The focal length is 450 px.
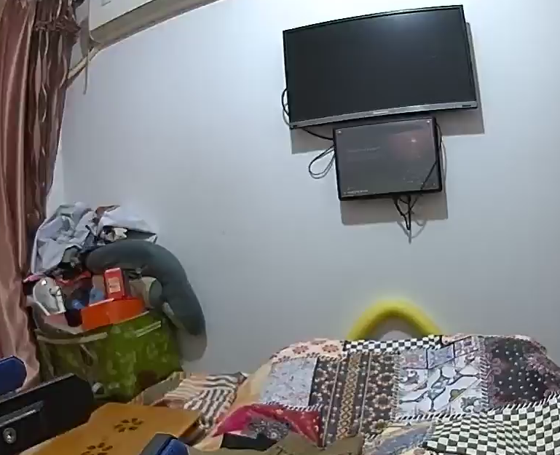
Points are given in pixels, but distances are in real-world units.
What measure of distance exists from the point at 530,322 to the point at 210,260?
1370 millimetres

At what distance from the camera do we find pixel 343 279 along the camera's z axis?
177.8cm

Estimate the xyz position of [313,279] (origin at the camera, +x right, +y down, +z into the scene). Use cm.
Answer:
(13.6, 21.3, 182.2)

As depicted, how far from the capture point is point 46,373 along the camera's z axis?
180.3 centimetres

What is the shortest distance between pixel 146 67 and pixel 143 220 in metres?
0.764

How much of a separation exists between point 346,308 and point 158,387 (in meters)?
0.825

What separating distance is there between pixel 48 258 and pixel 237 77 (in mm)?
1202

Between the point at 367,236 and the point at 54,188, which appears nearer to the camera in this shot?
the point at 367,236

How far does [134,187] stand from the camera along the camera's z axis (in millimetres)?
2130

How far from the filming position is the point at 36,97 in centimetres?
203.6

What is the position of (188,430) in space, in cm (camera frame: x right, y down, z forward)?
(-23.0, 45.8, 96.3)

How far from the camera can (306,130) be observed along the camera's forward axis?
1.808 m

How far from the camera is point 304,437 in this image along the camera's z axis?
72.5 centimetres

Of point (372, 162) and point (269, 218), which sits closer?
point (372, 162)

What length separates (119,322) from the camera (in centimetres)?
169.1

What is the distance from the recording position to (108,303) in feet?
5.516

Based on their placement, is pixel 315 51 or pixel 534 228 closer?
pixel 534 228

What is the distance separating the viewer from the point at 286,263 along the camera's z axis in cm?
186.1

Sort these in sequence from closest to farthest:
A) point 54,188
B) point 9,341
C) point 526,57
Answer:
point 526,57 → point 9,341 → point 54,188

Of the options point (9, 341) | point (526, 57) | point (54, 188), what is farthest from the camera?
point (54, 188)

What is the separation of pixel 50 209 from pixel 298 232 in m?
1.378

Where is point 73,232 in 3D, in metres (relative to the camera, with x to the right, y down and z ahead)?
(-1.039, -0.018, 2.089)

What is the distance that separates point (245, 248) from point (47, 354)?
3.383 feet
